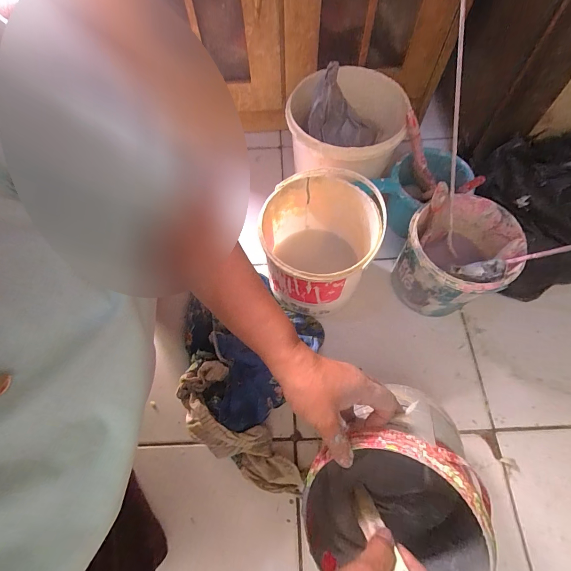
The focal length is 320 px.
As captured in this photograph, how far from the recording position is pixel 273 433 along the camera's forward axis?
20.57 inches

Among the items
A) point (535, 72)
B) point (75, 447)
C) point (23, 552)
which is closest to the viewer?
point (23, 552)

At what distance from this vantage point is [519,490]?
1.567ft

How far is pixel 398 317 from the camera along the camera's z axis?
23.37 inches

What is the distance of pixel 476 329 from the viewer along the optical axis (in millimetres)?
578

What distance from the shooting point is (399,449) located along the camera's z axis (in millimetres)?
295

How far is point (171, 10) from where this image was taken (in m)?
0.516

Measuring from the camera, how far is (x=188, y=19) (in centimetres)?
53.6

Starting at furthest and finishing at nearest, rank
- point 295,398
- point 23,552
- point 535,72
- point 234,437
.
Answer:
point 535,72, point 234,437, point 295,398, point 23,552

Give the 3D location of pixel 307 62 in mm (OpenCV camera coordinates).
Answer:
(42, -426, 616)

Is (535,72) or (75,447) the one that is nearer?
(75,447)

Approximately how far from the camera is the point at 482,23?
1.831ft

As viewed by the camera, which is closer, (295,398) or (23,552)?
(23,552)

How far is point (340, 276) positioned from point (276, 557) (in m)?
0.402

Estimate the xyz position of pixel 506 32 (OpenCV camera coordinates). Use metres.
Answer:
(0.380, -0.436, 0.556)

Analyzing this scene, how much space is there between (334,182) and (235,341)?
29.4cm

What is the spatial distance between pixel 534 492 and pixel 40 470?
2.025ft

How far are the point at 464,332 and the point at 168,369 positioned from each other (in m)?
0.528

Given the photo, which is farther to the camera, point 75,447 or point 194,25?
point 194,25

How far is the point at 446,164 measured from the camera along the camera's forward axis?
59.7 centimetres

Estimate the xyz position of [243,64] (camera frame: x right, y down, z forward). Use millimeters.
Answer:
(-81, -426, 622)

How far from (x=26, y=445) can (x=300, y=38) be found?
2.266 ft

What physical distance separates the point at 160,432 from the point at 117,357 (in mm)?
356
